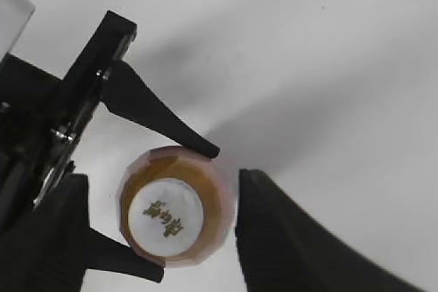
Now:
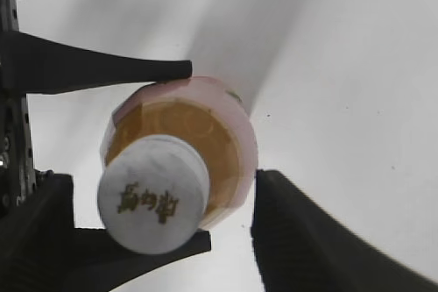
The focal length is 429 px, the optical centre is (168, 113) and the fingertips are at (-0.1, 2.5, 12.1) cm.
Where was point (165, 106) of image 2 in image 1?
[191, 167]
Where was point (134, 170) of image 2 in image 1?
[168, 195]
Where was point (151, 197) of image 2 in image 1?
[167, 216]
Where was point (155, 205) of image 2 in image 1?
[167, 222]
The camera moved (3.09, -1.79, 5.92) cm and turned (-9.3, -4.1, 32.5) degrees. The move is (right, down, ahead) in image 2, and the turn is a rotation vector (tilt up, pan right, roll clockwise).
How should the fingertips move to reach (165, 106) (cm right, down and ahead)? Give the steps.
Same point in image 1: (191, 167)
Lens distortion: small
Without the rotation = (191, 167) rotated by (9.3, 4.1, -32.5) degrees = (227, 71)
Shift in x = 227 − 165 = 62 px
Pixels from centre = 227 − 168 = 59 px
Depth = (focal length × move right − pixels from centre × move ahead) ÷ shift = (429 × 3.09 − 59 × 5.92) ÷ 62 = (1325.61 − 349.28) ÷ 62 = 976.33 ÷ 62 = 15.7 cm
Right of the camera = (x − centre x) × depth ÷ focal length = (165 − 168) × 15.7 ÷ 429 = -0.1 cm
Down from the camera = (y − centre y) × depth ÷ focal length = (106 − 113) × 15.7 ÷ 429 = -0.3 cm
Offset = (right, down, depth) − fingertips = (-0.1, -0.3, 15.7) − (-0.1, 2.5, 12.1) = (0.0, -2.8, 3.6) cm
Is that point where the fingertips would close? no
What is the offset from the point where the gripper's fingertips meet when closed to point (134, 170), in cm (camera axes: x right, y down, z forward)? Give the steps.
Same point in image 1: (168, 195)
Lens distortion: small
Without the rotation = (168, 195) rotated by (9.3, 4.1, -32.5) degrees = (221, 107)
Shift in x = 221 − 134 = 87 px
Pixels from centre = 221 − 168 = 53 px
Depth = (focal length × move right − pixels from centre × move ahead) ÷ shift = (429 × 3.09 − 53 × 5.92) ÷ 87 = (1325.61 − 313.76) ÷ 87 = 1011.85 ÷ 87 = 11.6 cm
Right of the camera = (x − centre x) × depth ÷ focal length = (134 − 168) × 11.6 ÷ 429 = -0.9 cm
Down from the camera = (y − centre y) × depth ÷ focal length = (170 − 113) × 11.6 ÷ 429 = 1.5 cm
Offset = (right, down, depth) − fingertips = (-0.9, 1.5, 11.6) − (-0.1, 2.5, 12.1) = (-0.8, -1.0, -0.5) cm
Is that point where the fingertips would close? maybe
